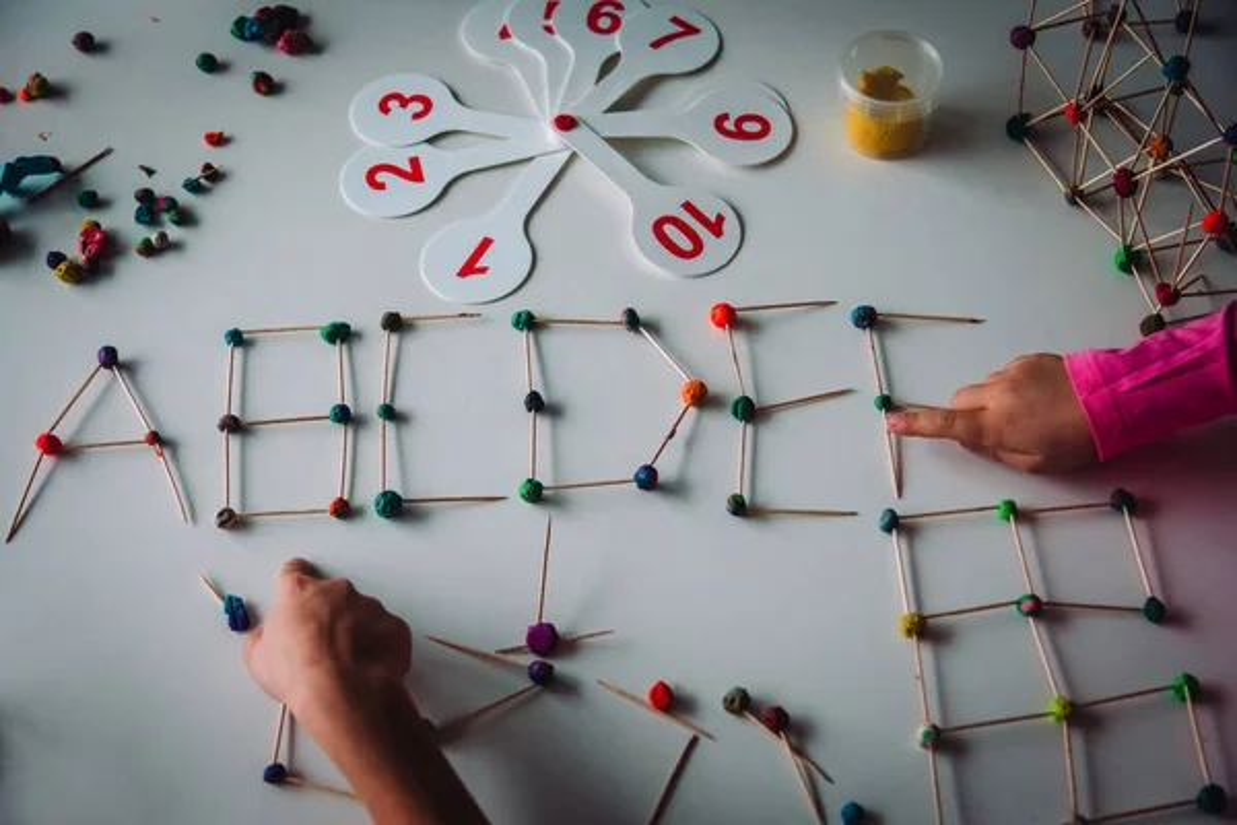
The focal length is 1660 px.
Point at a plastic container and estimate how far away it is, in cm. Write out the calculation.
Pixel: (889, 91)
Edges: (885, 159), (891, 31)
Span in the image = sqrt((891 - 885)**2 + (159 - 31)**2) = 128 px
Physical span ~ 7.3 cm
Distance from the camera = focal length * physical span / span in the image = 1660 * 7.3 / 128 = 94.7 cm
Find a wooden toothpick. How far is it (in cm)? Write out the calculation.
Pixel: (656, 710)
Edges: (598, 681), (714, 741)
Span in the image = sqrt((714 - 598)**2 + (741 - 681)**2) = 131 px
Physical span ~ 6.1 cm
Distance from the camera = focal length * physical span / span in the image = 1660 * 6.1 / 131 = 77.3 cm
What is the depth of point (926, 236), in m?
0.918
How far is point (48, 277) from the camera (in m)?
0.932
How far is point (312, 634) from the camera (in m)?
0.756
